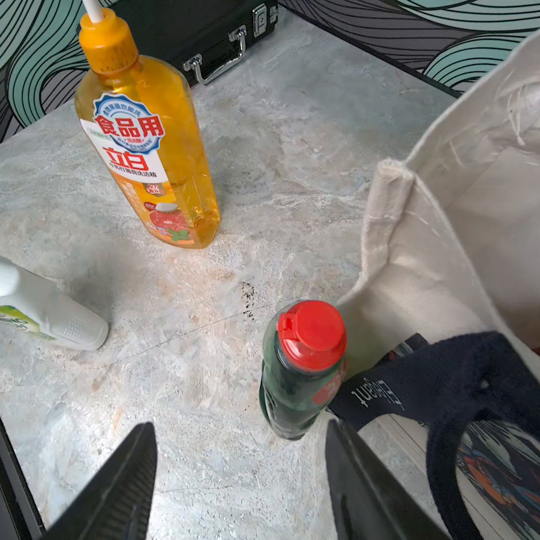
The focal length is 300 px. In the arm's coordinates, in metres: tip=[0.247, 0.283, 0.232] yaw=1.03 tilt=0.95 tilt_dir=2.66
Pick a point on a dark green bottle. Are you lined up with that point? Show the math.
Dark green bottle: at (306, 334)
Spot straight below the gripper: (253, 439)
Error right in the image ≈ 0.028 m
Error up in the image ≈ 0.039 m
Image right, in the arm's axes = (cos(yaw), sin(yaw)) = (cos(1.03), sin(1.03)) = (0.515, 0.857)
Image up, in the arm's axes = (-sin(yaw), cos(yaw)) = (-0.857, 0.515)
Move = error right · image right + error up · image up = 0.028 · (0.515, 0.857) + 0.039 · (-0.857, 0.515) = (-0.019, 0.044) m
Goal = tip + move = (0.247, 0.283) + (-0.019, 0.044) = (0.228, 0.327) m
Distance to move = √((-0.019)² + 0.044²) = 0.048 m
Lined up (within 0.02 m)? 0.048 ≥ 0.02, so no
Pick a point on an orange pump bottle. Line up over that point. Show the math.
Orange pump bottle: at (132, 100)
Spot straight below the gripper: (253, 439)
Error right in the image ≈ -0.076 m
Error up in the image ≈ 0.194 m
Image right, in the arm's axes = (cos(yaw), sin(yaw)) = (cos(1.03), sin(1.03)) = (0.515, 0.857)
Image up, in the arm's axes = (-sin(yaw), cos(yaw)) = (-0.857, 0.515)
Move = error right · image right + error up · image up = -0.076 · (0.515, 0.857) + 0.194 · (-0.857, 0.515) = (-0.205, 0.035) m
Goal = tip + move = (0.247, 0.283) + (-0.205, 0.035) = (0.042, 0.318) m
Distance to move = √((-0.205)² + 0.035²) = 0.208 m
Already lined up (within 0.02 m)? 0.208 ≥ 0.02, so no
